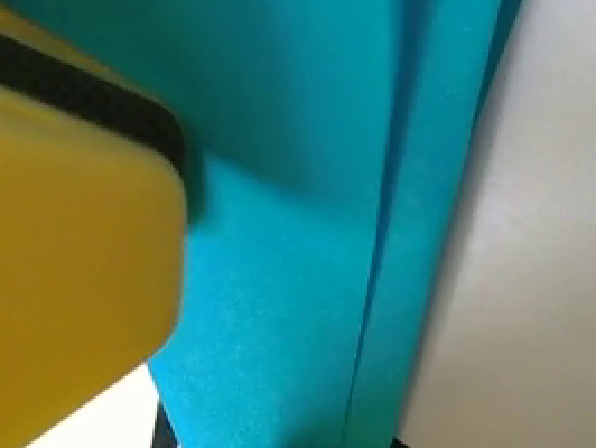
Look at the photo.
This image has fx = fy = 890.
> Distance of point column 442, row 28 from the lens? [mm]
72mm
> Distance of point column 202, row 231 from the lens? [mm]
92mm
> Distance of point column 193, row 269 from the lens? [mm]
94mm
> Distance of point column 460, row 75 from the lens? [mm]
72mm
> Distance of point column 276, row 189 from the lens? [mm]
86mm
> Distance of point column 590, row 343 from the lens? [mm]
73mm
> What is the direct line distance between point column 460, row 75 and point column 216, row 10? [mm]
26mm
